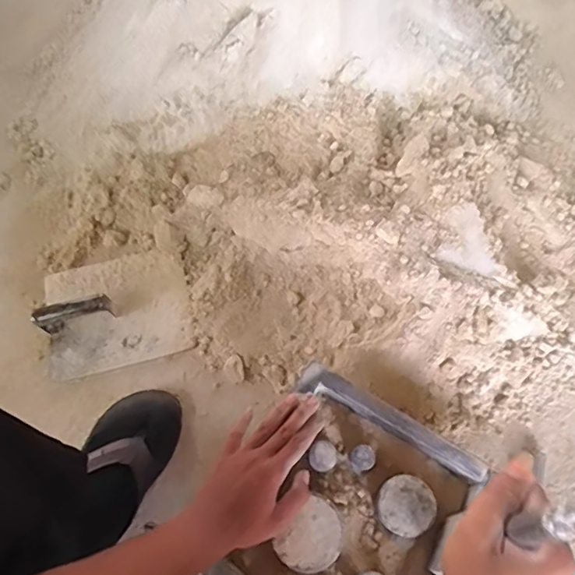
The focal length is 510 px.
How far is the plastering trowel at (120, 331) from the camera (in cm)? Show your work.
Edge pixels: (51, 335), (189, 300)
Actual size ≈ 20.3 cm
Size in pixels = √((189 − 51)² + (335 − 300)²) = 142 px
Distance from the camera = focal length × actual size / size in pixels = 510 × 20.3 / 142 = 72.9 cm
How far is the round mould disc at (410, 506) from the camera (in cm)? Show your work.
Edge pixels: (406, 474), (406, 538)
Actual size ≈ 6.8 cm
Size in pixels = 538 − 474 = 64 px
Distance from the camera = focal length × actual size / size in pixels = 510 × 6.8 / 64 = 54.2 cm
